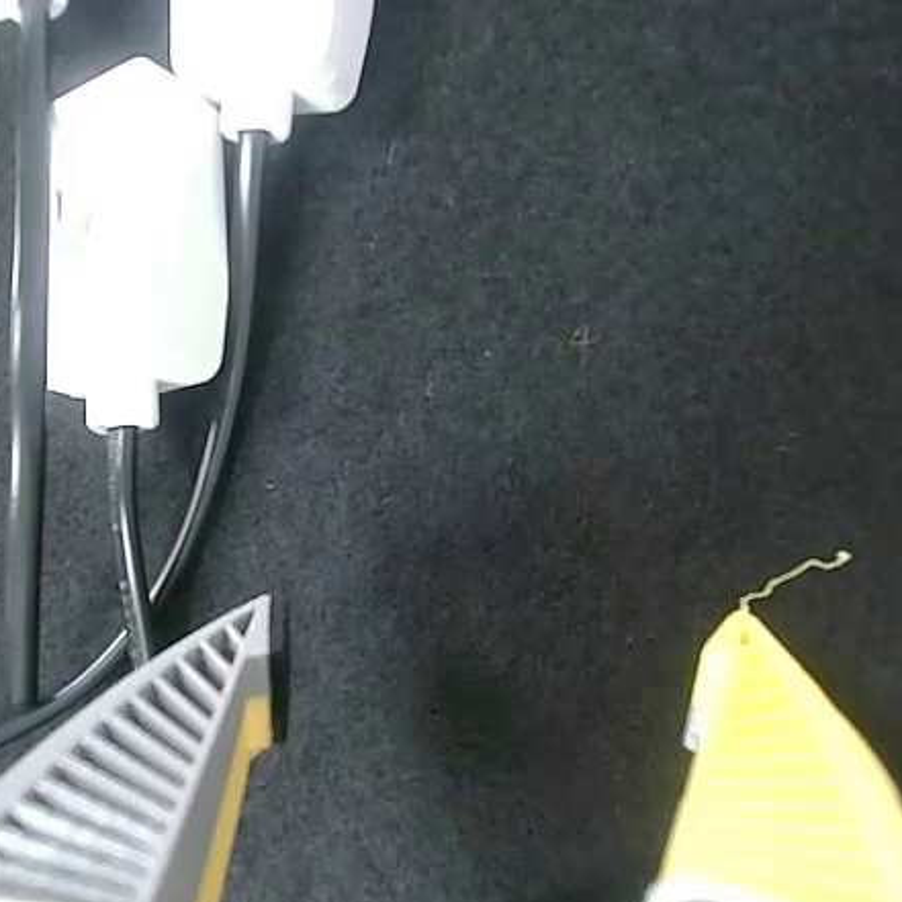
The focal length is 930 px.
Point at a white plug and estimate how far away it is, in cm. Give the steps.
Position in the image: (268, 60)
Edges: (174, 70), (361, 70)
Size in pixels = 361 − 174 = 187 px
Actual size ≈ 3.0 cm
Distance from the camera = focal length × actual size ÷ size in pixels = 930 × 3.0 ÷ 187 = 14.9 cm
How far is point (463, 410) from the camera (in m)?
0.143
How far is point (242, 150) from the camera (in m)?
0.148
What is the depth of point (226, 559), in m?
0.152
